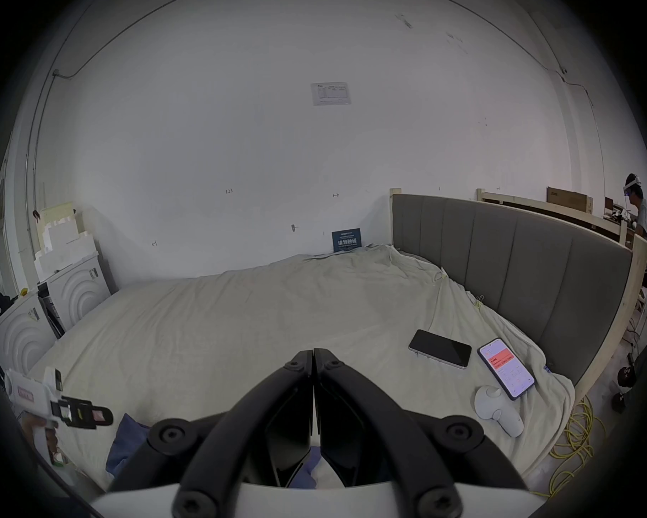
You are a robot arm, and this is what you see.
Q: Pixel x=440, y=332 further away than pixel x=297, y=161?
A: no
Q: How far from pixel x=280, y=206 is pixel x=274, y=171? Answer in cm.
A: 20.8 cm
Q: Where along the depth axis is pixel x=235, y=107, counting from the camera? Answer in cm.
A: 89.4 cm
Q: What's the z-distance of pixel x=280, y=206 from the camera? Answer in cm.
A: 112.3 cm
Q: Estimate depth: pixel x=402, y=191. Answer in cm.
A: 109.1 cm
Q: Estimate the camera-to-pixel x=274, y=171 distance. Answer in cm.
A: 105.6 cm
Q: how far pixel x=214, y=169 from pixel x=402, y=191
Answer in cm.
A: 110.7 cm
